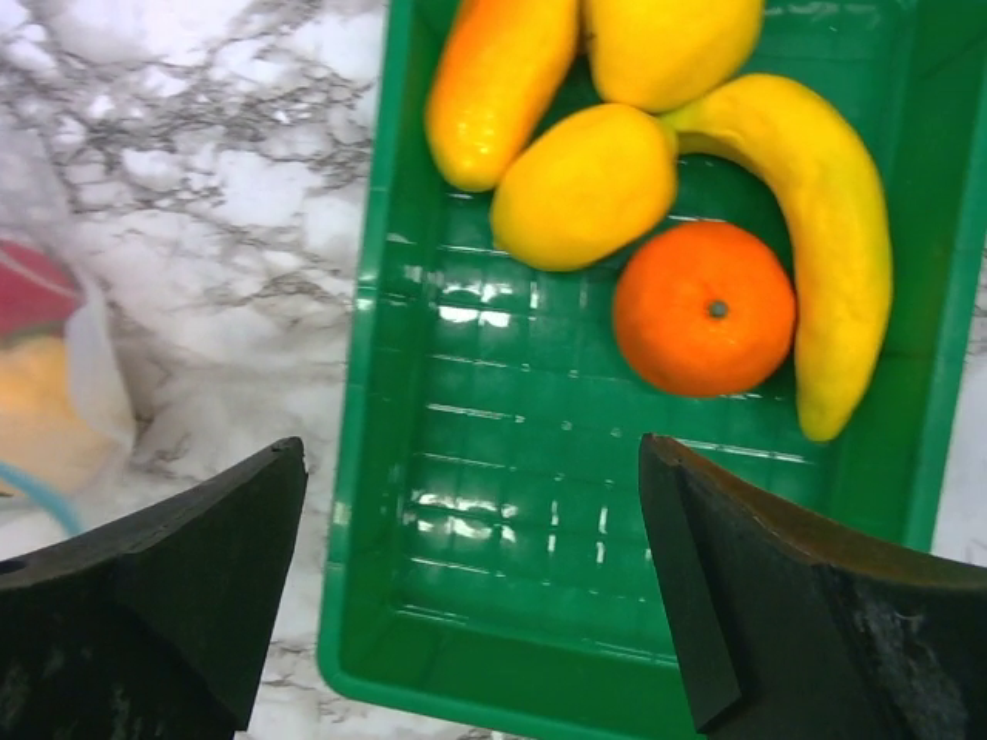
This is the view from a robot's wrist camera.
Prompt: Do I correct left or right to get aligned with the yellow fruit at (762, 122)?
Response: Right for the yellow fruit at (762, 122).

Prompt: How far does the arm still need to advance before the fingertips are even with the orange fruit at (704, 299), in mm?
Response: 91 millimeters in the pointing direction.

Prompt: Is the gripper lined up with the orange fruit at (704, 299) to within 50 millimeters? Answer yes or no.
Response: no

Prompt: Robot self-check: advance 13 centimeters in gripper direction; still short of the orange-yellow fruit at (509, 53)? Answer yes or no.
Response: yes

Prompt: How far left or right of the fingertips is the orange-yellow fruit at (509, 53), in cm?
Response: It's 1 centimeter right.

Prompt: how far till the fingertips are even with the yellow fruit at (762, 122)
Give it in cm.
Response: 14 centimeters in the pointing direction.

